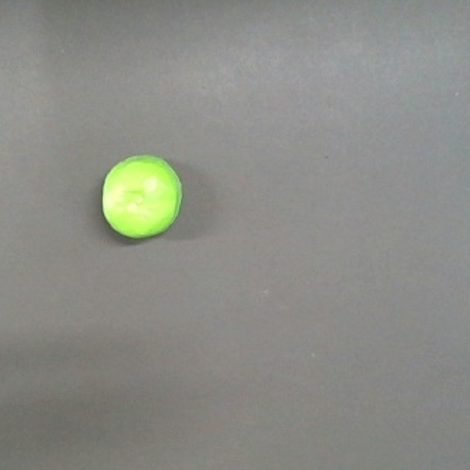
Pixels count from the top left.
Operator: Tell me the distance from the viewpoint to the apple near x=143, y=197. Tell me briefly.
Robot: 47.8 centimeters or so.
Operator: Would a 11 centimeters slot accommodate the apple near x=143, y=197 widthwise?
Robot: yes
